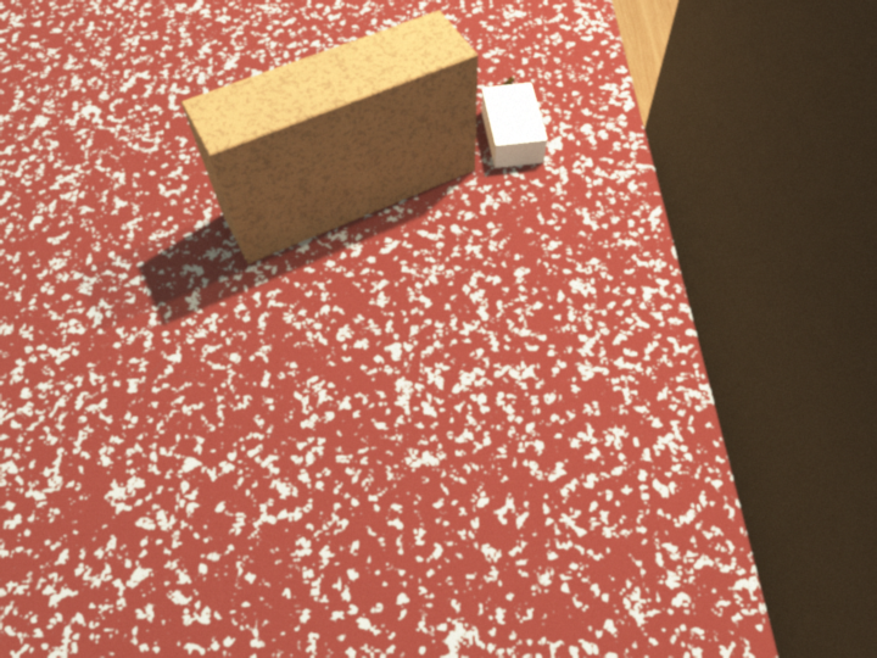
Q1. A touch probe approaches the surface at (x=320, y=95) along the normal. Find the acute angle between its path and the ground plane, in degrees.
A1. 90 degrees.

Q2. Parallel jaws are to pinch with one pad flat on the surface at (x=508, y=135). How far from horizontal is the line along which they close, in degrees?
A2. 90 degrees.

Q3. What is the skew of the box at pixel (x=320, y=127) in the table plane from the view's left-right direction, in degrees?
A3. 28 degrees.

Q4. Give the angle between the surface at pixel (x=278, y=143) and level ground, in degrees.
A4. 90 degrees.

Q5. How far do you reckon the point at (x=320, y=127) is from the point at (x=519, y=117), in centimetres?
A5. 16 centimeters.

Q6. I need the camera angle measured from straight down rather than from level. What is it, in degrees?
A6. 32 degrees.

